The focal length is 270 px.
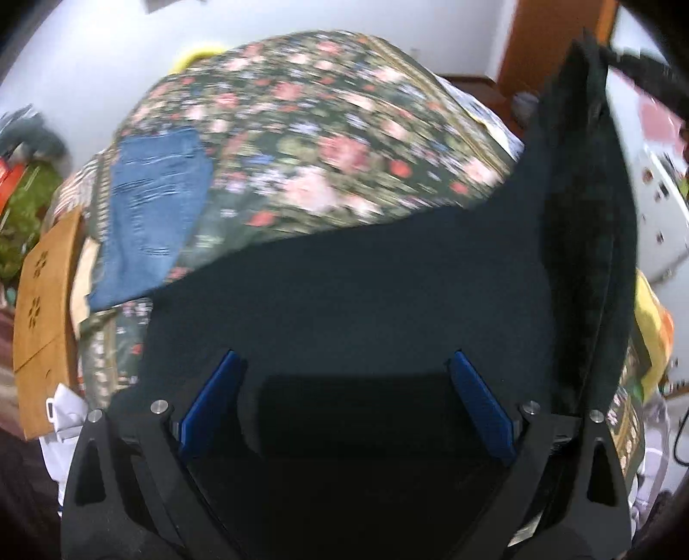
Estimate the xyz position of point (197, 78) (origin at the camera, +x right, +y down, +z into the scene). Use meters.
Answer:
(-0.346, -0.467, 0.413)

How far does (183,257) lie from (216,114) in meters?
0.382

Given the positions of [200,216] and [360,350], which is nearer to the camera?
[360,350]

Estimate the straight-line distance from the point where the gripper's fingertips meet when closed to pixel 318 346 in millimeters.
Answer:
14

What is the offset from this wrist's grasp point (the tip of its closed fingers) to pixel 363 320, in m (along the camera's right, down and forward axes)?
(0.010, -0.012, 0.010)

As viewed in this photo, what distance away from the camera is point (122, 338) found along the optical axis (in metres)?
0.239

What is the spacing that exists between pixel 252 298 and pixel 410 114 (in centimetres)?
36.8

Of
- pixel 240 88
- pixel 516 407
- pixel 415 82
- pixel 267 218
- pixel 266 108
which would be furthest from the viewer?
pixel 240 88

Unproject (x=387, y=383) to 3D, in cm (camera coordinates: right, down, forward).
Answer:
(2.0, 5.1, 12.0)

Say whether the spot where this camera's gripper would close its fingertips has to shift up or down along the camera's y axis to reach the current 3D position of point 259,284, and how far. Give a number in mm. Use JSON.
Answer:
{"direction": "up", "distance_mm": 31}

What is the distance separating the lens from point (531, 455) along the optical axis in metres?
0.043

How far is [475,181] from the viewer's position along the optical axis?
12.72 inches

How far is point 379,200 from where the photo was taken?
272 mm

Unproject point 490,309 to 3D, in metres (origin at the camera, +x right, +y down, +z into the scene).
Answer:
(0.087, 0.019, 0.141)

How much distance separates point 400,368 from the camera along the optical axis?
0.124 meters

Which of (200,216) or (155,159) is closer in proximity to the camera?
(200,216)

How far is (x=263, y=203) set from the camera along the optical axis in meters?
0.226

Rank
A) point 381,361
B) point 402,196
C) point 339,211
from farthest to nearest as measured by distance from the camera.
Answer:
point 402,196 > point 339,211 > point 381,361

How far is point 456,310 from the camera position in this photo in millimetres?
142

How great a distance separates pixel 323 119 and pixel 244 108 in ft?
0.882

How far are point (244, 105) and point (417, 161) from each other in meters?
0.372

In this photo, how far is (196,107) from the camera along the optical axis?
0.398 m

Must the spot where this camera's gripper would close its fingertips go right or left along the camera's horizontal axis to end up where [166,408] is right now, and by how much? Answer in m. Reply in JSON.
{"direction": "left", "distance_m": 0.056}

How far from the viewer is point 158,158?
342mm

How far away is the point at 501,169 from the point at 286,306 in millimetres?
380

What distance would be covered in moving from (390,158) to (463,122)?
19.6 centimetres
